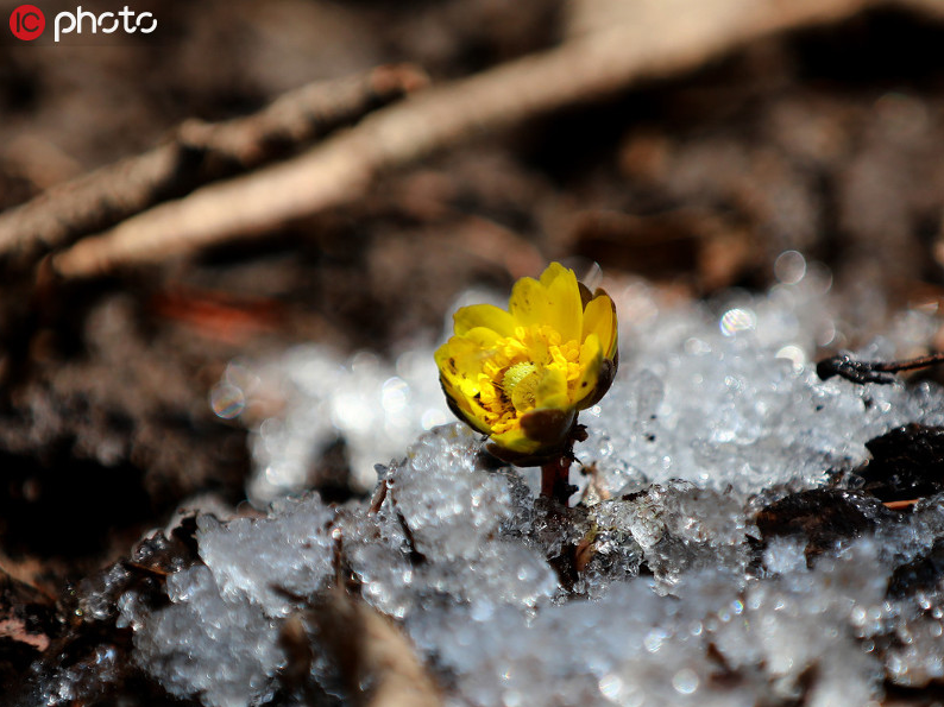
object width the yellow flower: 2.4 cm.
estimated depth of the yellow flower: 14.7 cm.
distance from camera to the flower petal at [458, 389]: 14.0 cm.
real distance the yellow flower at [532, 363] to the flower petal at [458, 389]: 1.2 cm.
